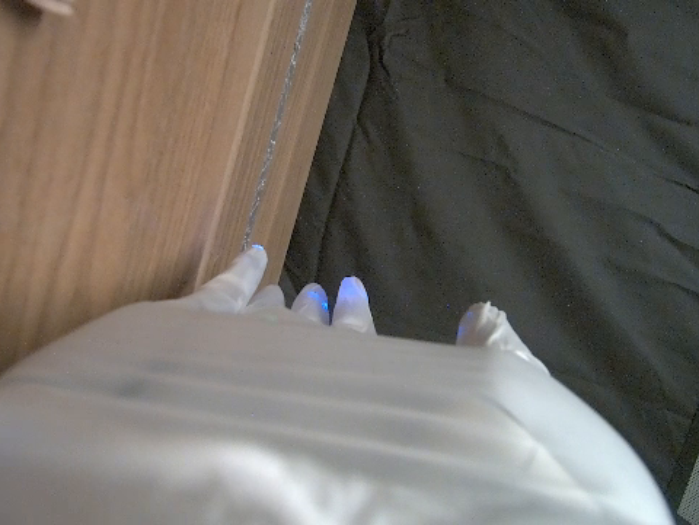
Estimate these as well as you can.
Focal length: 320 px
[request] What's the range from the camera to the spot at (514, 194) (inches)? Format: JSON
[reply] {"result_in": 22.7}
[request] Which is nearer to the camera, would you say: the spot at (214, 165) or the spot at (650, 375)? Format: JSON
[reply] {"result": "spot at (214, 165)"}
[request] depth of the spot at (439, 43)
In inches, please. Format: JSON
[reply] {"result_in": 22.0}
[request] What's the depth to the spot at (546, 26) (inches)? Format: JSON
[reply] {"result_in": 22.7}
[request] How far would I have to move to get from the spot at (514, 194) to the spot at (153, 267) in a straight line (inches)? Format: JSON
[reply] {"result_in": 22.7}
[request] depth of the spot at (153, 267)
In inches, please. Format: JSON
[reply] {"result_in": 6.0}
